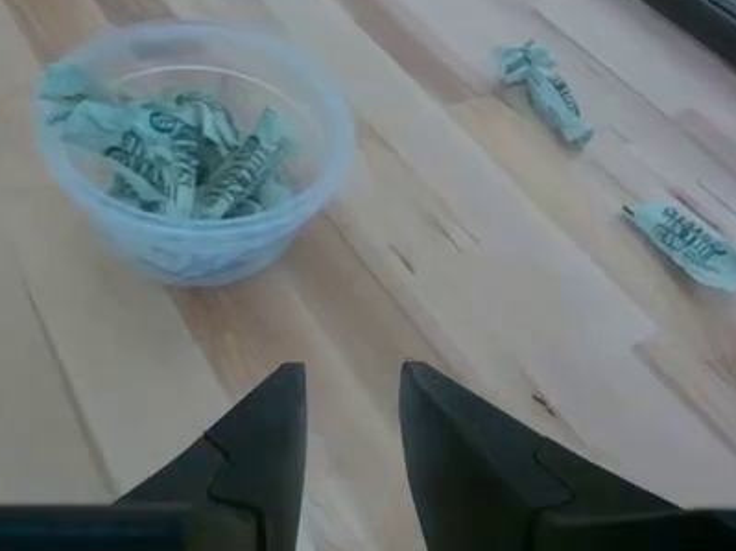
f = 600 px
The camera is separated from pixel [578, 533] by 5 centimeters.
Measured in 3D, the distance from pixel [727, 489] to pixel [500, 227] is 13 centimeters.
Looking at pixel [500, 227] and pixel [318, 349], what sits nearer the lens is pixel [318, 349].
